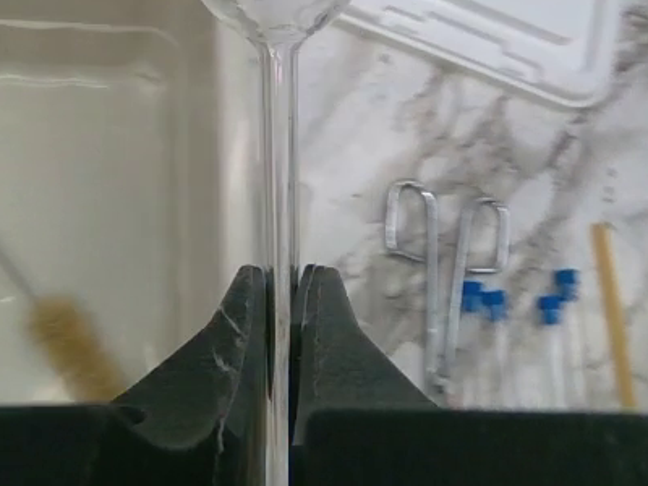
camera to the spot at pixel 187,449 distance pls
No need to be exact. Write numbers in words.
Four centimetres.
From where the camera is, is the spot at pixel 102,250 the more distant one compared to the spot at pixel 264,342? Write 1 for yes and 0 for no.
1
What depth does the camera see the spot at pixel 483,149 at? No need to be exact. Write numbers in words.
Forty-three centimetres.
Report the depth value at the spot at pixel 420,245. No need to be exact. Write numbers in words.
Forty-one centimetres.
Along the viewing direction, how far away is the spot at pixel 579,162? No need to be exact. Write numbers in words.
Forty-five centimetres.
Along the viewing direction, how far away is the spot at pixel 303,185? No need to be exact. Write numbers in words.
Forty centimetres.
